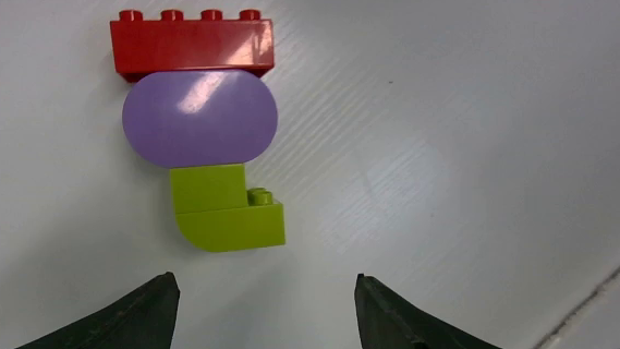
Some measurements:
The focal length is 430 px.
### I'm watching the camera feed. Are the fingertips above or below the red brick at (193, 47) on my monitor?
below

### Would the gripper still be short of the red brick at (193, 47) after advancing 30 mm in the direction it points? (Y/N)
Y

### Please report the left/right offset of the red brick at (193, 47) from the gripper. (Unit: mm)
29 mm left

